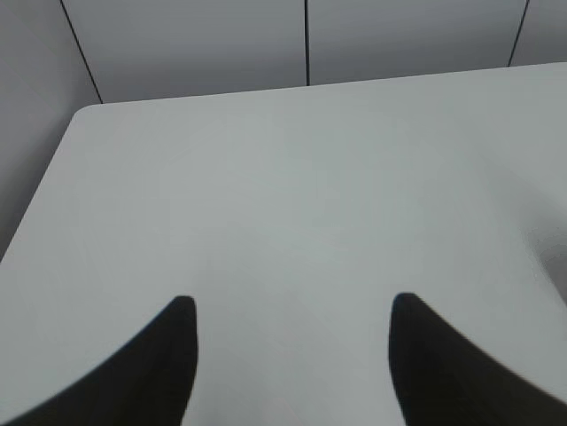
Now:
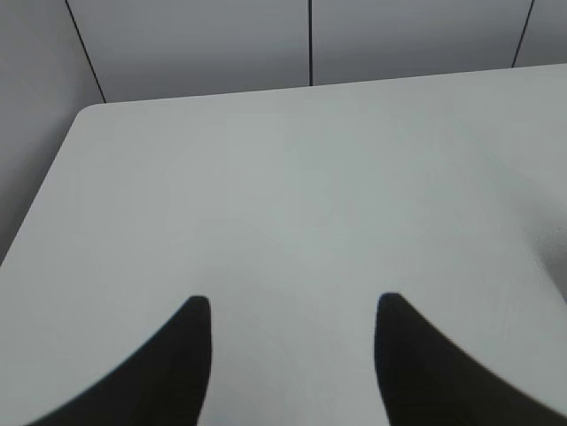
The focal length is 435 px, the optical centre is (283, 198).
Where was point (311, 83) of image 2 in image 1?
[308, 83]
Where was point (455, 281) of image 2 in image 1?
[454, 281]
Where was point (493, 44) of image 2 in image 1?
[490, 44]
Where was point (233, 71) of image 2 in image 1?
[230, 71]
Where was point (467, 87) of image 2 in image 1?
[464, 86]
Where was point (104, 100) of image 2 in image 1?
[101, 101]
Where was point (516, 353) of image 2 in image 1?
[516, 353]
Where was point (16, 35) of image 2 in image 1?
[12, 35]
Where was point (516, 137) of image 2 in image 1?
[513, 136]
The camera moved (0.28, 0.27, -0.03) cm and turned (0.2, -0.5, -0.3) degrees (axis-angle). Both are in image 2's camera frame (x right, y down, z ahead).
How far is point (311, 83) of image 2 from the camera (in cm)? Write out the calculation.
Same point in image 1: (308, 83)
Lens distortion: small
Without the rotation = (308, 83) rotated by (-0.2, 0.5, 0.3) degrees = (312, 85)
Shift in y = 85 − 83 = 2 px, too small to triangulate
Depth by eye ≈ 78.4 cm
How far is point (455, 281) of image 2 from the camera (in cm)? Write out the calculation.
Same point in image 1: (454, 281)
Lens distortion: small
Without the rotation = (454, 281) rotated by (-0.2, 0.5, 0.3) degrees = (458, 284)
Shift in x = 458 − 455 = 3 px, too small to triangulate
Depth by eye ≈ 43.5 cm
